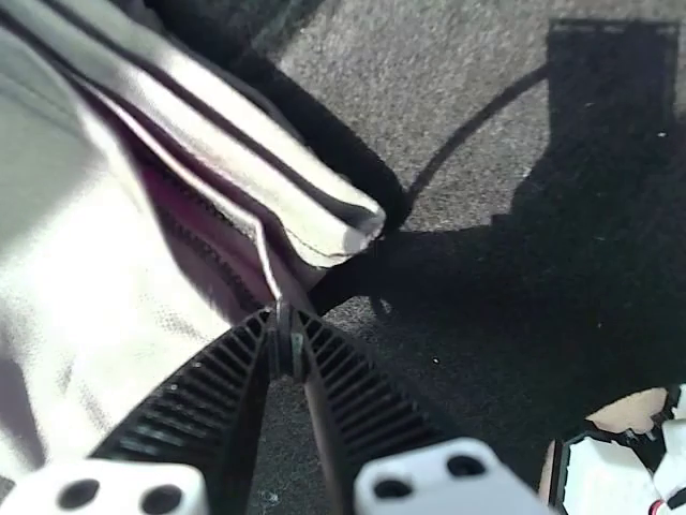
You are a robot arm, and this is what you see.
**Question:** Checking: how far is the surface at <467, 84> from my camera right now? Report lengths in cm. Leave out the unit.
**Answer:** 15.1

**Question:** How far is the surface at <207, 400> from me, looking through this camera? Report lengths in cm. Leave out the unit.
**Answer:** 9.4

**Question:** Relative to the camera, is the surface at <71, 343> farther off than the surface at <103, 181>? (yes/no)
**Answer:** Yes

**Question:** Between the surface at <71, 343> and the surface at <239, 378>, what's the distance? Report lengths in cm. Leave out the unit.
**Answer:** 11.0

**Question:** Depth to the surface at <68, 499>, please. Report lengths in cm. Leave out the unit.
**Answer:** 7.1

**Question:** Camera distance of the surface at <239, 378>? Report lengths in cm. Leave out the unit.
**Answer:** 10.1

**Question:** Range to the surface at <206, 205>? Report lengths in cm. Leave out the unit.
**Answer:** 15.9

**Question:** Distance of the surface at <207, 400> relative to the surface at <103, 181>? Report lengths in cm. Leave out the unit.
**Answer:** 9.1

